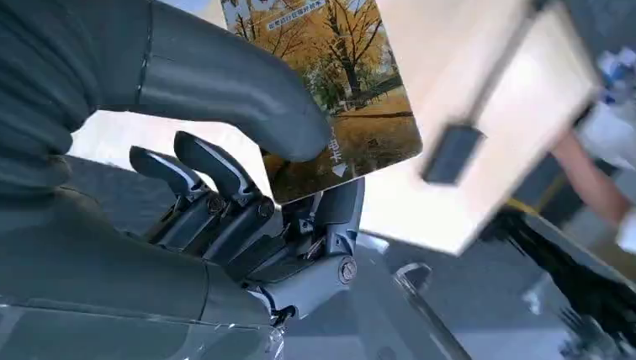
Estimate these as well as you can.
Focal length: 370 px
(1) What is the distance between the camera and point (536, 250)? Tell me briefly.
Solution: Approximately 207.5 cm.
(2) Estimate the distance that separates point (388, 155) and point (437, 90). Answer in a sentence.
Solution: I'd say 26.9 cm.
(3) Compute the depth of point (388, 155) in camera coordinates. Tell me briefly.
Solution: Looks like 11.9 cm.
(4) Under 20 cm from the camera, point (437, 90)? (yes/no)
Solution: no
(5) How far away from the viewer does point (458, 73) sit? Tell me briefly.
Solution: Estimated at 35.7 cm.
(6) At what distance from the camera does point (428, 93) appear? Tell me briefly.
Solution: Estimated at 35.6 cm.
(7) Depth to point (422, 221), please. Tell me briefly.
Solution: 47.8 cm or so.
